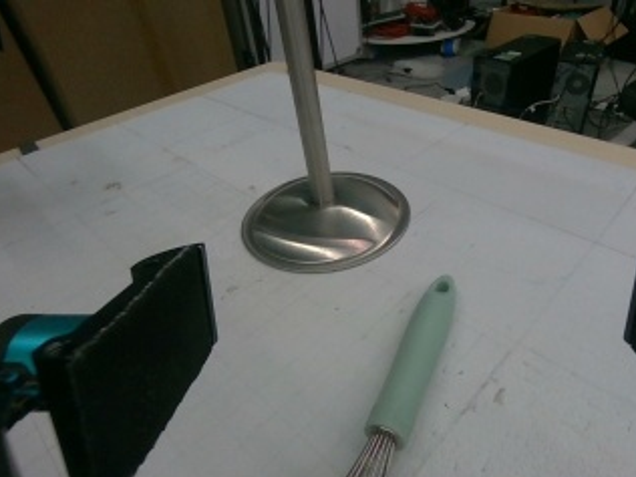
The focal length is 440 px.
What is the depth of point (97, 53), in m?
1.698
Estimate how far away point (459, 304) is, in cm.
29.4
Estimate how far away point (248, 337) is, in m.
0.284
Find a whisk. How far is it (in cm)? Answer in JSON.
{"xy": [389, 423], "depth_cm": 20.4}
